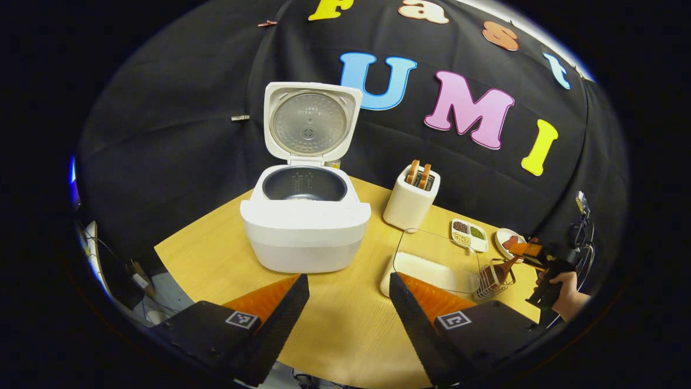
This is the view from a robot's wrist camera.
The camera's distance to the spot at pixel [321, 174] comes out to 0.511 m.
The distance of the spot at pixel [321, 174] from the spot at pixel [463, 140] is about 0.577 m.
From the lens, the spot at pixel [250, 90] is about 0.740 m away.
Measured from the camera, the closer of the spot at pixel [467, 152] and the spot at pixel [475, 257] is the spot at pixel [475, 257].
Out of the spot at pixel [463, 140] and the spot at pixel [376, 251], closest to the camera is the spot at pixel [376, 251].
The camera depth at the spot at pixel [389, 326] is 0.279 m.
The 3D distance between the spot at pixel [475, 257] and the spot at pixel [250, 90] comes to 1.289 m.
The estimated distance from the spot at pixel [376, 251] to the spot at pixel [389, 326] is 0.234 m.
